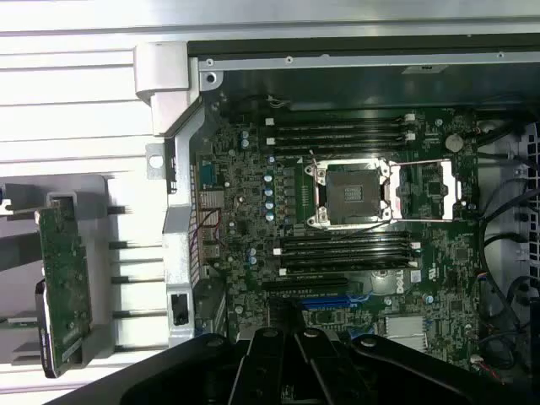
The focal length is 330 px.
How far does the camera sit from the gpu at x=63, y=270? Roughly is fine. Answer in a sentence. That's 313 mm.
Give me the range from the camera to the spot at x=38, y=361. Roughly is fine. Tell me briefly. Close to 347 mm.
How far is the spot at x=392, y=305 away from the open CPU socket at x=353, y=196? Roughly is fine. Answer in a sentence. They're about 130 mm apart.
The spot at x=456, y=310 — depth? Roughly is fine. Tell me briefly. Around 369 mm.
